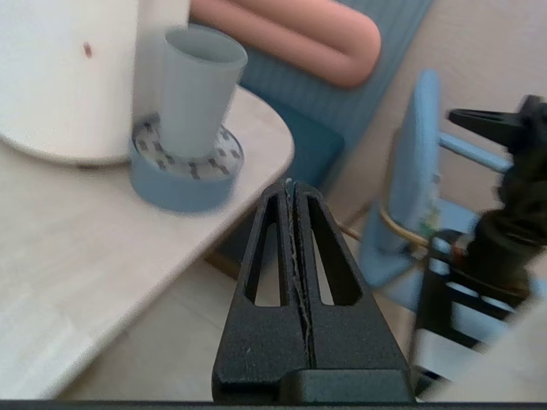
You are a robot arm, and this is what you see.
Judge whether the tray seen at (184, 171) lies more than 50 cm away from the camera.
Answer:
no
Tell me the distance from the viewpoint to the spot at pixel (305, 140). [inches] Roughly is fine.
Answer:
Somewhere near 50 in.
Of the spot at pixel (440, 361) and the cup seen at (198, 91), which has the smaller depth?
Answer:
It looks like the cup seen at (198, 91) is nearer.
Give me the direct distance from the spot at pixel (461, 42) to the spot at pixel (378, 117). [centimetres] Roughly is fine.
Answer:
The distance is about 32 cm.
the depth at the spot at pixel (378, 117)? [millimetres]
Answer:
It's roughly 1300 mm from the lens.
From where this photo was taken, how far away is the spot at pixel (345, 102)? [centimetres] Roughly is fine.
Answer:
It's 130 cm away.
